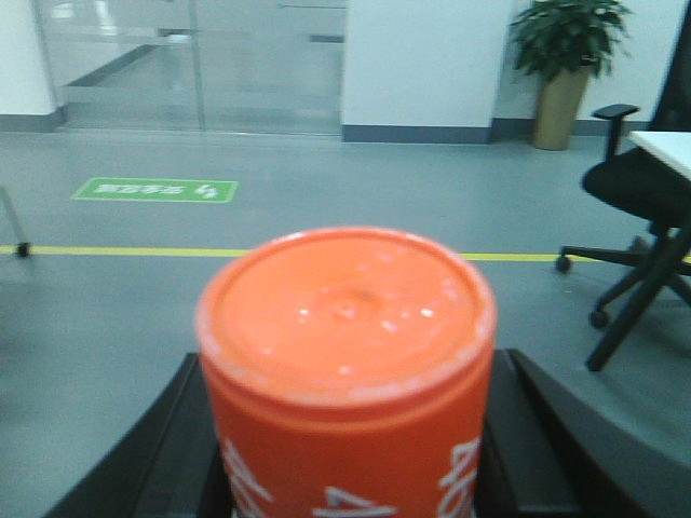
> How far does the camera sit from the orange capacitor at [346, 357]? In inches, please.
2.9 inches
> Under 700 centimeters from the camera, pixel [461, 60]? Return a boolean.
true
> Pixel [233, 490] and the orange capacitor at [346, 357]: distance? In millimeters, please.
25 millimeters
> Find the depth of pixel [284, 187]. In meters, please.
2.796 meters
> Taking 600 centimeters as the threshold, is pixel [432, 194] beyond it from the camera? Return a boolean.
false
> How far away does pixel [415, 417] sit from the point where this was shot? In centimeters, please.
6.6 centimeters
